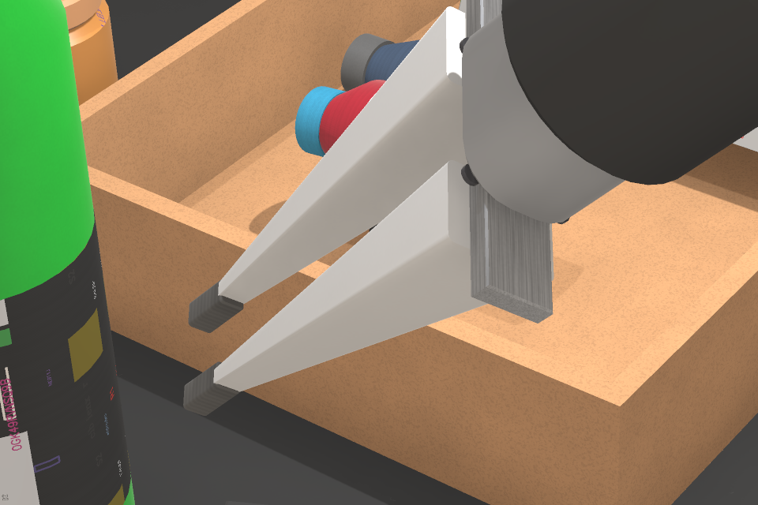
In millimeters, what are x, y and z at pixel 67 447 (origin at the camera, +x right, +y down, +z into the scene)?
(-107, 67, 790)

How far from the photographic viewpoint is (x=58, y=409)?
2.558 ft

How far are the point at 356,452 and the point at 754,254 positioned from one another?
174 millimetres

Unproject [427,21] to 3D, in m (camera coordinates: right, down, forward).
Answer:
(0.025, -0.118, 1.178)

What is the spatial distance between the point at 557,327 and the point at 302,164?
0.563ft

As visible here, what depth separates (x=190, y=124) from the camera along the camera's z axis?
1.044 m

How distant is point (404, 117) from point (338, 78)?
1.988 ft

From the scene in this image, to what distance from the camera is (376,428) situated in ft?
2.968

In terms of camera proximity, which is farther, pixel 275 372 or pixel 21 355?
pixel 21 355

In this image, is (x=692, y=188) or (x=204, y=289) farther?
(x=692, y=188)

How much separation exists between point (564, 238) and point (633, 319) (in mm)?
66

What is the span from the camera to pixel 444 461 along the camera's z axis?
88.9cm

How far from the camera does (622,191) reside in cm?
104.8

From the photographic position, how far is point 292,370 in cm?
56.5

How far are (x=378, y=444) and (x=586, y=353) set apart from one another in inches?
4.03

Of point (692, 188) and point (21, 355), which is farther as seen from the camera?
point (692, 188)

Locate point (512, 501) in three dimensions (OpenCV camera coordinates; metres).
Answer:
(0.051, 0.095, 0.875)

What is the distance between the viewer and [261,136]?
3.584ft

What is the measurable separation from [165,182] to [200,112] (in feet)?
0.118

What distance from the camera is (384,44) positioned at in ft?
3.587

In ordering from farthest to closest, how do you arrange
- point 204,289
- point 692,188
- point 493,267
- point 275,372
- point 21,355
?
point 692,188, point 204,289, point 21,355, point 275,372, point 493,267

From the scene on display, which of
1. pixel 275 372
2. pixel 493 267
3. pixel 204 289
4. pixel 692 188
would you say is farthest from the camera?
pixel 692 188

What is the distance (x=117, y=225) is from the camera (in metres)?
0.944
